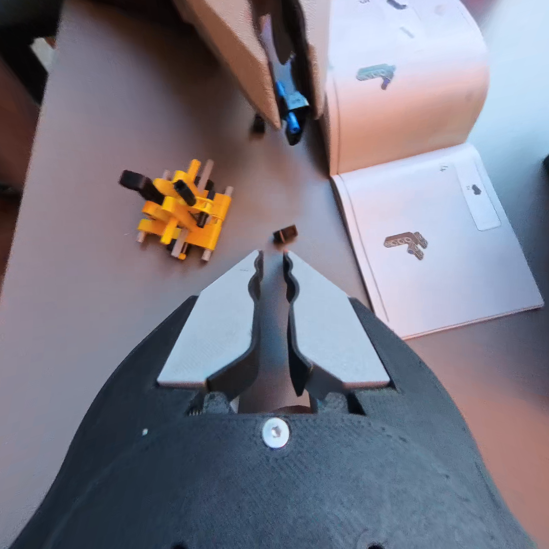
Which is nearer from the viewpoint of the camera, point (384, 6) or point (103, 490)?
point (103, 490)

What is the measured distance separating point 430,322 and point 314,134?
156 mm

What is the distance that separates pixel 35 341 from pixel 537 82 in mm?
407

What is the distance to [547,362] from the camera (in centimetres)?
13.8

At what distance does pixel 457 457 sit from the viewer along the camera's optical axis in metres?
0.050

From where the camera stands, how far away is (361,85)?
140mm

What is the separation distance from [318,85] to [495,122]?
158mm

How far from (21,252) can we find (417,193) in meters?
0.285

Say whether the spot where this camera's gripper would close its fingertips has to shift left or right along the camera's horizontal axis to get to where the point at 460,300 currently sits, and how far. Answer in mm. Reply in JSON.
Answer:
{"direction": "right", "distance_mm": 119}

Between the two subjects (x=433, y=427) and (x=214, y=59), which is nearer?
(x=433, y=427)

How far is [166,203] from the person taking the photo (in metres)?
0.126

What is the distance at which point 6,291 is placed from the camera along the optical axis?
0.529ft

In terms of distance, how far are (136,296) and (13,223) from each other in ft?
0.576

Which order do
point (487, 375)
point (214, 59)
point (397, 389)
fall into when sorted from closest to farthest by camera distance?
point (397, 389), point (487, 375), point (214, 59)

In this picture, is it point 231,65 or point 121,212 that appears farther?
point 121,212

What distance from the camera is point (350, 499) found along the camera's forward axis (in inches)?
1.61

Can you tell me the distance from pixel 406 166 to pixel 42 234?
10.55 inches

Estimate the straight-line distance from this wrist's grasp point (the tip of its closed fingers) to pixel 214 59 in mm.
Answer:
179

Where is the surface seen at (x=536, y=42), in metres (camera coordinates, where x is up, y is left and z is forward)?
(0.183, -0.207, 0.182)

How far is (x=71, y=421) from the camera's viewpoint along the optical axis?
0.143 metres

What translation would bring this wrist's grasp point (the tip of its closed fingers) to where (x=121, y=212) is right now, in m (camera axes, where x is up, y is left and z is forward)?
(0.032, 0.113, 0.017)

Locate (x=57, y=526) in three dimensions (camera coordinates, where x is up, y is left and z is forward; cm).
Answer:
(-4.4, 3.8, 4.1)

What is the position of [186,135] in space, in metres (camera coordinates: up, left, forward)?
(0.109, 0.069, 0.180)

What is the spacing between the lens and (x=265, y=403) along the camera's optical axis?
5.54 inches

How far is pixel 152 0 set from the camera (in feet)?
0.639

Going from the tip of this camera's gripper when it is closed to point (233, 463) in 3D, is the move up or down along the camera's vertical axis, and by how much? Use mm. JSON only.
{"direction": "down", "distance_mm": 51}

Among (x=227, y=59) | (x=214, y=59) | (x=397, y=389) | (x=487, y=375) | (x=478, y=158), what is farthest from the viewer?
(x=214, y=59)
